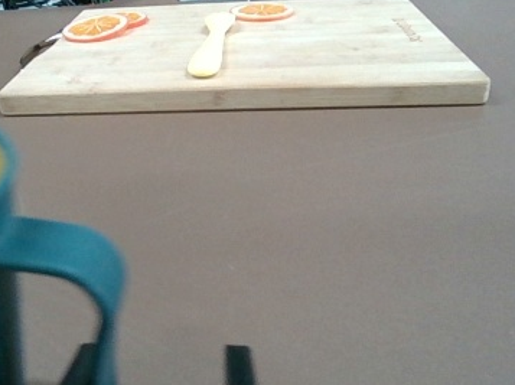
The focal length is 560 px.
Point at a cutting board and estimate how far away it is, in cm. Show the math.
Position in the image: (346, 51)
Endpoints: (34, 59), (458, 49)
Span in the image = √((458 - 34)² + (59 - 49)²) = 424 px
Physical span ≈ 32.3 cm
Depth = focal length · physical span / span in the image = 560 · 32.3 / 424 = 42.7 cm
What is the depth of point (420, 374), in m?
0.183
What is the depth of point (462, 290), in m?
0.215
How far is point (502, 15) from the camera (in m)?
0.527
